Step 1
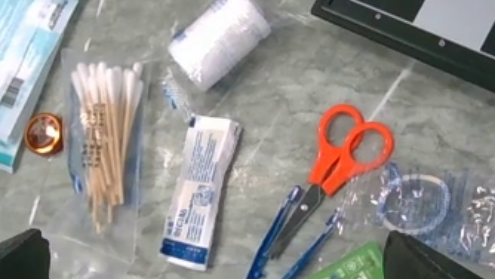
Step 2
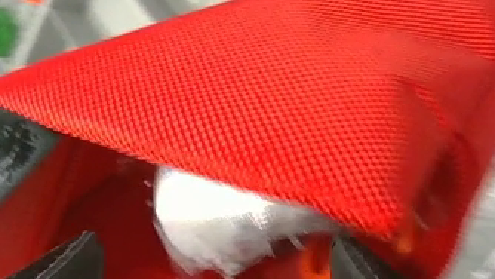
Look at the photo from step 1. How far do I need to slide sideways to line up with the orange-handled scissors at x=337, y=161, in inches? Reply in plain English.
The lateral offset of the orange-handled scissors at x=337, y=161 from the gripper fingertips is 2.3 inches to the right.

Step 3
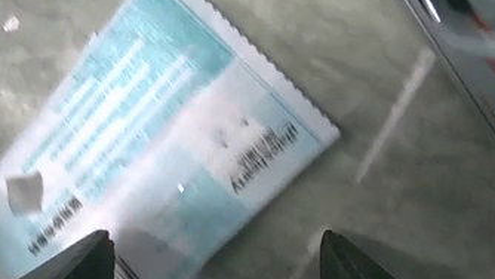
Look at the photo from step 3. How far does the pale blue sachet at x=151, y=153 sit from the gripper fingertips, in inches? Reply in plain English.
The pale blue sachet at x=151, y=153 lies roughly 1.1 inches from the fingertips.

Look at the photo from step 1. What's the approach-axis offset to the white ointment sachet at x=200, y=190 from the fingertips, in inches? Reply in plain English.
Measured along the approach axis, the fingertips are short of the white ointment sachet at x=200, y=190 by 4.5 inches.

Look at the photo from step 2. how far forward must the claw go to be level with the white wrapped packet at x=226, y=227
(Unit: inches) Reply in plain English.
Projected onto the approach axis, the distance from the fingertips to the white wrapped packet at x=226, y=227 comes to 0.2 inches.

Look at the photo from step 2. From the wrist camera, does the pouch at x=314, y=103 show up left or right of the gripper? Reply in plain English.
To bring the tool in line with the pouch at x=314, y=103, nudge it right.

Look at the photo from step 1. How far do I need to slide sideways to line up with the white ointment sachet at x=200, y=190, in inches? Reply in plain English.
Measured sideways from the fingers, the position of the white ointment sachet at x=200, y=190 is 0.6 inches to the left.

